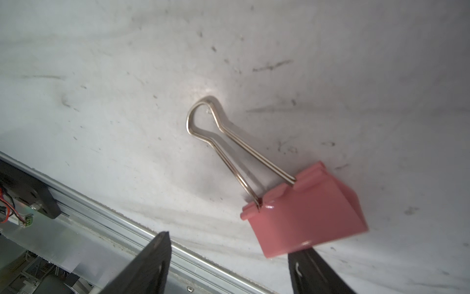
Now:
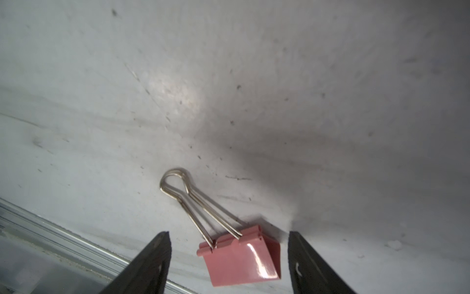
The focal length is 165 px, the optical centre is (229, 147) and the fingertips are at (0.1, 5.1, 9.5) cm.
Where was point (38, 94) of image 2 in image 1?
[48, 33]
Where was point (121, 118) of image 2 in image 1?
[120, 25]
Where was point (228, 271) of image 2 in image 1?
[283, 234]
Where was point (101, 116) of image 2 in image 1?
[102, 33]
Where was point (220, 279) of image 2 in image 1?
[273, 247]
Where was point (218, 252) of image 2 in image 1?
[267, 210]
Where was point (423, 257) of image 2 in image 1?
out of view
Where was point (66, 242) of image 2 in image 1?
[113, 224]
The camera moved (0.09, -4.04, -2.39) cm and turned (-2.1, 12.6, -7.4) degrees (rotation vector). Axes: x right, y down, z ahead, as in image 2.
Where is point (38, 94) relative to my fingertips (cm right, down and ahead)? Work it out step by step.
Same point in image 1: (48, 33)
Lens distortion: small
Without the rotation = (48, 33) rotated by (2.1, -12.6, 7.4) degrees = (-43, -53)
Disparity in y = -53 - 94 = -147 px
Pixels from centre = -53 - 147 = -200 px
Depth = (focal length × move down - pixels from centre × move ahead) / disparity = (165 × (-4.04) - (-200) × (-2.39)) / (-147) = (-666.6 - 478) / (-147) = -1144.6 / (-147) = 7.8 cm
Right of the camera ≈ -9.1 cm
Down from the camera ≈ -2.3 cm
Offset = (right, down, depth) - fingertips = (-9.1, -2.3, 7.8) - (0.1, 5.1, 9.5) = (-9.2, -7.4, -1.7) cm
Between the fingers? no
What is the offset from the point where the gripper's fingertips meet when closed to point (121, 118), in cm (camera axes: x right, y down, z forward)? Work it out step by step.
Same point in image 1: (120, 25)
Lens distortion: small
Without the rotation = (120, 25) rotated by (2.1, -12.6, 7.4) degrees = (76, -28)
Disparity in y = -28 - 118 = -146 px
Pixels from centre = -28 - 147 = -175 px
Depth = (focal length × move down - pixels from centre × move ahead) / disparity = (165 × (-4.04) - (-175) × (-2.39)) / (-146) = (-666.6 - 418.25) / (-146) = -1084.85 / (-146) = 7.4 cm
Right of the camera = (x - centre x) × depth / focal length = (121 - 229) × 7.4 / 165 = -4.8 cm
Down from the camera = (y - centre y) × depth / focal length = (118 - 147) × 7.4 / 165 = -1.3 cm
Offset = (right, down, depth) - fingertips = (-4.8, -1.3, 7.4) - (0.1, 5.1, 9.5) = (-4.9, -6.4, -2.1) cm
Between the fingers? no
